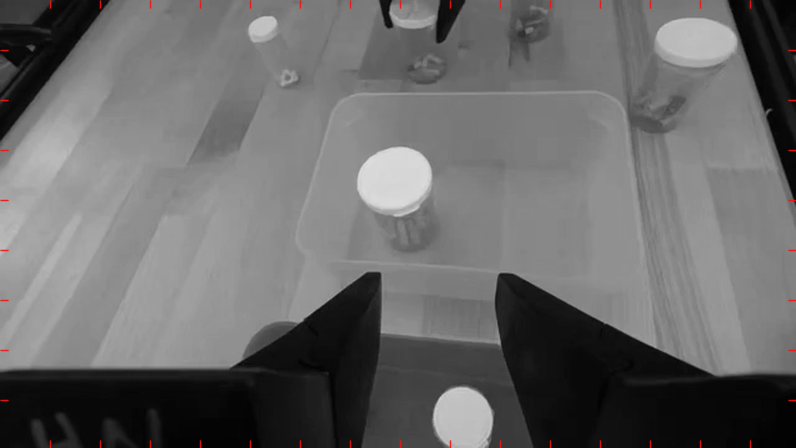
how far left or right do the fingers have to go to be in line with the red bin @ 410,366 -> 5 mm left
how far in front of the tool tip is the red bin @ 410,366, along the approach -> 105 mm
